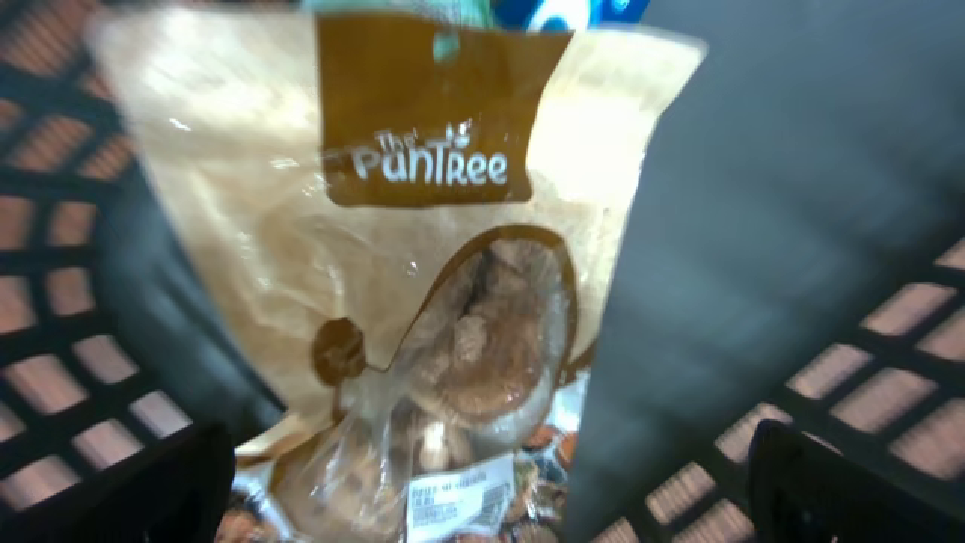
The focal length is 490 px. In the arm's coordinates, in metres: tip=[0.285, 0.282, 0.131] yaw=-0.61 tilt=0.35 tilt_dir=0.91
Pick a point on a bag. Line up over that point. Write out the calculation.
Bag: pixel (450, 296)
Going straight down, the gripper lands at: (477, 338)
Offset right in the image: about -0.011 m
Offset up in the image: about 0.016 m
Image right, in the arm's axes = (cos(yaw), sin(yaw)) = (cos(-0.61), sin(-0.61)) = (0.820, -0.573)
Image up, in the arm's axes = (-sin(yaw), cos(yaw)) = (0.573, 0.820)
Move = offset right * image right + offset up * image up = -0.011 * (0.820, -0.573) + 0.016 * (0.573, 0.820) = (0.000, 0.019) m
Goal = tip + move = (0.285, 0.282) + (0.000, 0.019) = (0.285, 0.301) m
Distance to move = sqrt(0.000^2 + 0.019^2) = 0.019 m
Lined up already (within 0.02 m)? 0.019 < 0.02, so yes
